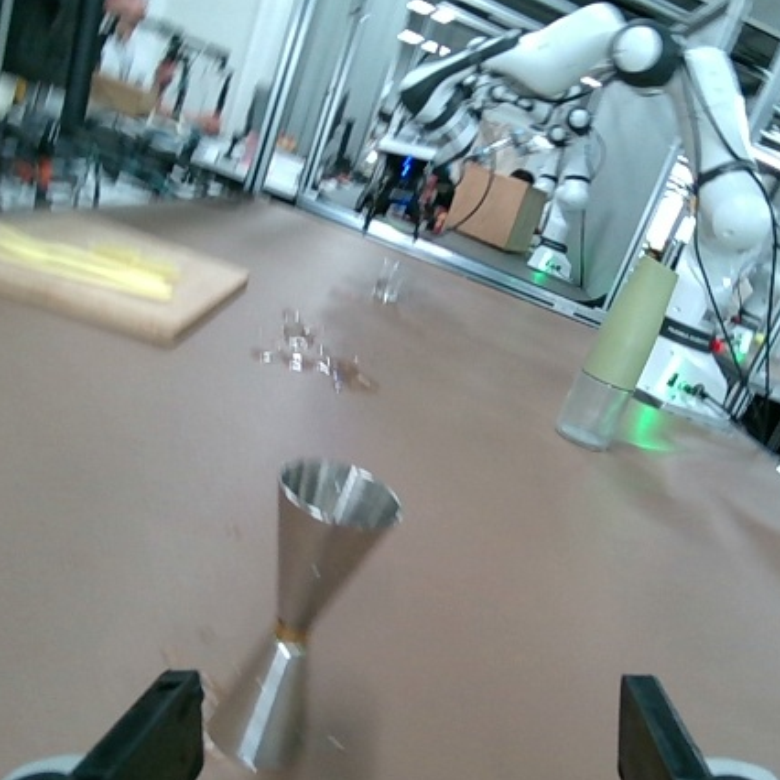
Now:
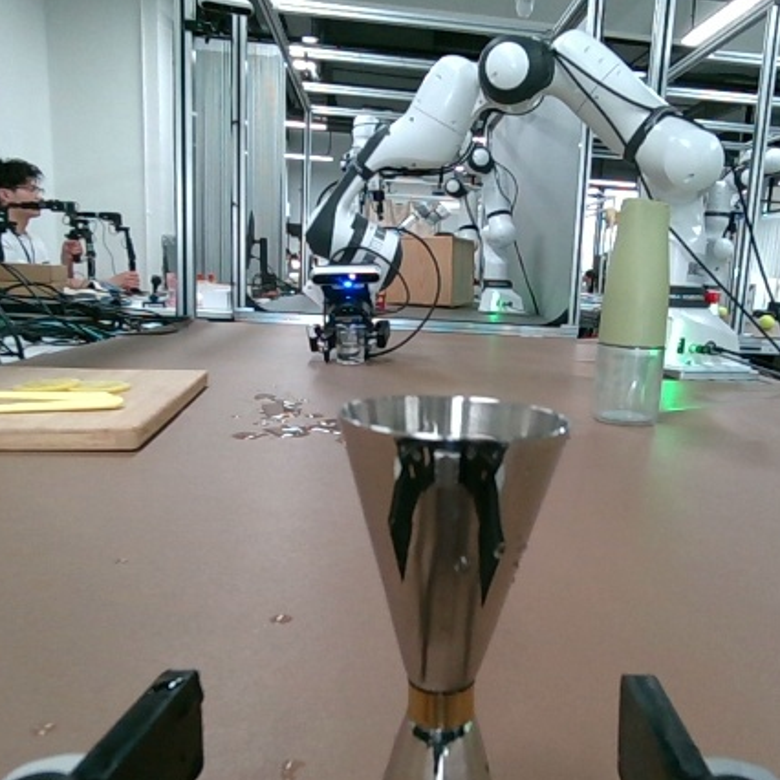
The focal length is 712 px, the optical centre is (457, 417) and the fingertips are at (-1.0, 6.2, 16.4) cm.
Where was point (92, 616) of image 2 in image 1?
[108, 489]
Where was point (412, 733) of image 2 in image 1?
[274, 641]
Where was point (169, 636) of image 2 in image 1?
[155, 520]
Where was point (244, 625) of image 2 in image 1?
[208, 526]
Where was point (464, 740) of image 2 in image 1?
[297, 655]
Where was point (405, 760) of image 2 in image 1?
[265, 654]
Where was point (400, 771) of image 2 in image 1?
[261, 658]
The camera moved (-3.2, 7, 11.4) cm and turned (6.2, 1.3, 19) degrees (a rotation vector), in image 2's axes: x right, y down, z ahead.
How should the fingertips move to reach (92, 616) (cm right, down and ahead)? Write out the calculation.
Match in image 1: (108, 489)
Lens distortion: small
Corrected for the turn = (108, 489) rotated by (-6.2, -1.3, -19) degrees = (136, 685)
Parallax in y = 685 - 616 = 69 px
Pixels from centre = 685 - 417 = 268 px
Depth = (focal length × move down - pixels from centre × move ahead) / parallax = (712 × 7 - 268 × 11.4) / 69 = (4984 - 3055.2) / 69 = 1928.8 / 69 = 28.0 cm
Right of the camera ≈ -14.5 cm
Down from the camera ≈ 7.9 cm
Offset = (right, down, depth) - fingertips = (-14.5, 7.9, 28.0) - (-1.0, 6.2, 16.4) = (-13.5, 1.7, 11.6) cm
Between the fingers? no
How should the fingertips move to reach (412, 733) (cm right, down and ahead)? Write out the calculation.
Match in image 1: (274, 641)
Lens distortion: small
Corrected for the turn = (274, 641) rotated by (-6.2, -1.3, -19) degrees = (349, 783)
Parallax in x = 349 - 412 = -63 px
Pixels from centre = 349 - 457 = -108 px
Depth = (focal length × move right - pixels from centre × move ahead) / parallax = (712 × (-3.2) - (-108) × 11.4) / (-63) = (-2278.4 - (-1231.2)) / (-63) = -1047.2 / (-63) = 16.6 cm
Right of the camera = (x - centre x) × depth / focal length = (412 - 457) × 16.6 / 712 = -1.0 cm
Down from the camera = (y - centre y) × depth / focal length = (733 - 417) × 16.6 / 712 = 7.4 cm
Offset = (right, down, depth) - fingertips = (-1.0, 7.4, 16.6) - (-1.0, 6.2, 16.4) = (0.0, 1.2, 0.2) cm
Between the fingers? maybe
